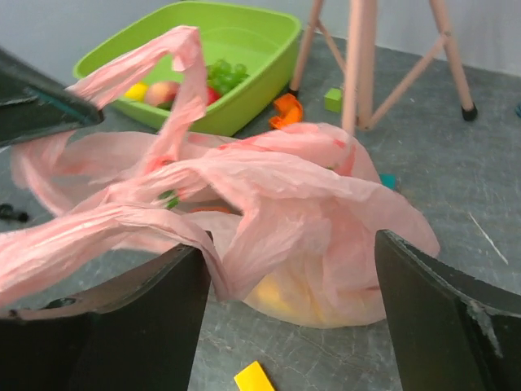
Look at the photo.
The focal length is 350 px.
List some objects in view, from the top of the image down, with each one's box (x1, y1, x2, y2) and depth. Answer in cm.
- pink tripod: [290, 0, 478, 134]; 32.9 cm
- green plastic basin: [73, 1, 302, 136]; 62.8 cm
- green grape bunch: [207, 59, 249, 96]; 51.7 cm
- peach: [143, 81, 180, 109]; 50.8 cm
- yellow lemon: [124, 82, 148, 102]; 56.9 cm
- green cube: [324, 88, 343, 113]; 53.1 cm
- orange plastic object: [269, 93, 303, 130]; 54.3 cm
- teal block: [379, 174, 398, 191]; 41.4 cm

